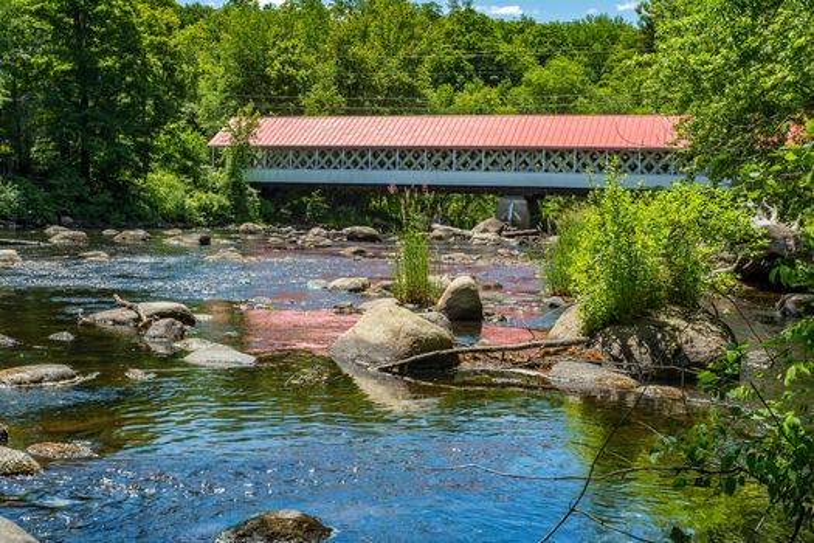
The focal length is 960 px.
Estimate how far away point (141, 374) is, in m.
8.41
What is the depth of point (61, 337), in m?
10.31
